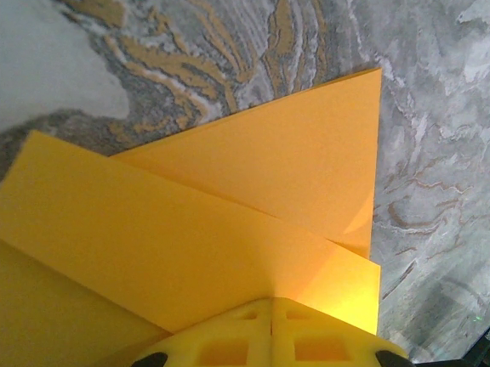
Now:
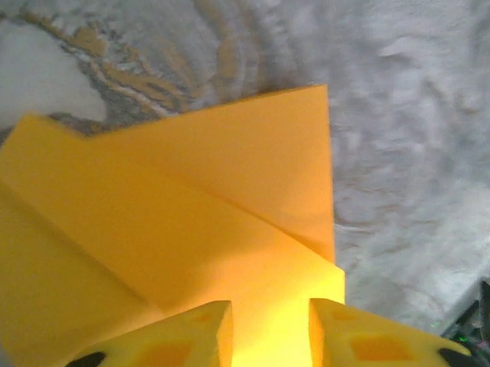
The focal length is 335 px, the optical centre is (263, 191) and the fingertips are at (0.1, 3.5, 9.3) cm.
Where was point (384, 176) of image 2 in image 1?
[448, 168]
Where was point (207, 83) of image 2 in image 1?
[257, 62]
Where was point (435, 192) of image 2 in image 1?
out of view
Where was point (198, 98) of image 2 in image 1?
[246, 82]
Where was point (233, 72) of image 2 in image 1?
[289, 46]
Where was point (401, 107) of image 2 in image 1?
[472, 85]
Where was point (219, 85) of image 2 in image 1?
[272, 64]
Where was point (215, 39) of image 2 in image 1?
[267, 2]
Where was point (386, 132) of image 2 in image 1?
[454, 116]
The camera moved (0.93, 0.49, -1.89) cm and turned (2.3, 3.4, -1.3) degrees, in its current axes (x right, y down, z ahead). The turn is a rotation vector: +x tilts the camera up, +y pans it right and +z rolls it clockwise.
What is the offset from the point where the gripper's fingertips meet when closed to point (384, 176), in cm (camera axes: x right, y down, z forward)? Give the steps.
Same point in image 1: (448, 168)
Lens distortion: small
Without the rotation = (448, 168) rotated by (-2.3, -3.4, 1.3) degrees = (423, 186)
Parallax in x = 423 − 384 = 39 px
Pixels from centre = 423 − 263 = 160 px
Depth = (focal length × move right − pixels from centre × move ahead) ÷ parallax = (335 × 0.93 − 160 × (-1.89)) ÷ 39 = (311.55 − (-302.4)) ÷ 39 = 613.95 ÷ 39 = 15.7 cm
Right of the camera = (x − centre x) × depth ÷ focal length = (384 − 263) × 15.7 ÷ 335 = 5.7 cm
Down from the camera = (y − centre y) × depth ÷ focal length = (176 − 191) × 15.7 ÷ 335 = -0.7 cm
Offset = (right, down, depth) − fingertips = (5.7, -0.7, 15.7) − (0.1, 3.5, 9.3) = (5.6, -4.2, 6.4) cm
Would closing now pinch that exact spot? no
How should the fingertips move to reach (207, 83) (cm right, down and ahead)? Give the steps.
Same point in image 1: (257, 62)
Lens distortion: small
Without the rotation = (257, 62) rotated by (-2.3, -3.4, 1.3) degrees = (240, 77)
Parallax in x = 240 − 207 = 33 px
Pixels from centre = 240 − 263 = -23 px
Depth = (focal length × move right − pixels from centre × move ahead) ÷ parallax = (335 × 0.93 − (-23) × (-1.89)) ÷ 33 = (311.55 − 43.47) ÷ 33 = 268.08 ÷ 33 = 8.1 cm
Right of the camera = (x − centre x) × depth ÷ focal length = (207 − 263) × 8.1 ÷ 335 = -1.4 cm
Down from the camera = (y − centre y) × depth ÷ focal length = (83 − 191) × 8.1 ÷ 335 = -2.6 cm
Offset = (right, down, depth) − fingertips = (-1.4, -2.6, 8.1) − (0.1, 3.5, 9.3) = (-1.5, -6.1, -1.2) cm
Would closing now pinch that exact spot? no
